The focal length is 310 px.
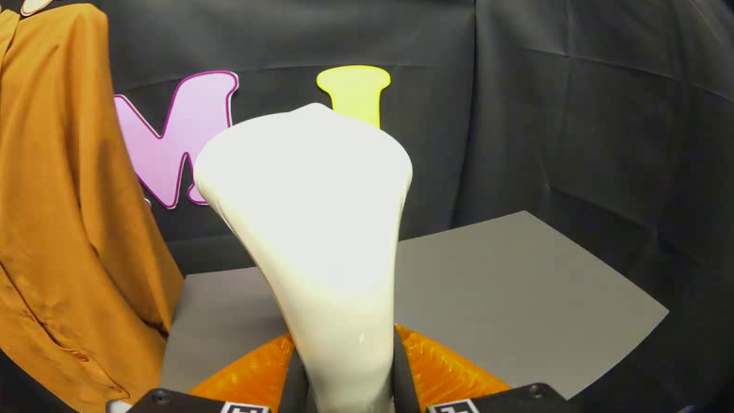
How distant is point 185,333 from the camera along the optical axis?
25.1 cm

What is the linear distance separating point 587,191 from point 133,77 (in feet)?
3.537

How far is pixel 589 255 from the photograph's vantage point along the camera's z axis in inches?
13.39

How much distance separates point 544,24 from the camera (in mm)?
569

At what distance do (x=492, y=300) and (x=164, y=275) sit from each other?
1.150 feet

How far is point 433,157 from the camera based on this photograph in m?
0.872

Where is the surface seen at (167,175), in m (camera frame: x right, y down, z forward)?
(-0.403, -0.069, 0.530)

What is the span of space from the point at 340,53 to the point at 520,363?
2.344 ft

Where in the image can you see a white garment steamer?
(317, 223)

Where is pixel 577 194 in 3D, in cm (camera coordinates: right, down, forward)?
(55.4, -3.1, 67.6)

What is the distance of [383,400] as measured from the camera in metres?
0.108

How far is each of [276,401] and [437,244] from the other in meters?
0.339

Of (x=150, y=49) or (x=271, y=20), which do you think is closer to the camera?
(x=150, y=49)

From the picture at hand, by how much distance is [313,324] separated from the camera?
10.7 cm

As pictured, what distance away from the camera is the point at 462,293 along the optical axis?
0.308 m

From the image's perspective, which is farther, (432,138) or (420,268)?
(432,138)

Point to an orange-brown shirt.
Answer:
(41,223)

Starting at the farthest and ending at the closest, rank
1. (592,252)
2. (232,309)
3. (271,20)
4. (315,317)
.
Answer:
(592,252) > (271,20) > (232,309) > (315,317)

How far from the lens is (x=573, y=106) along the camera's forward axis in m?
0.610
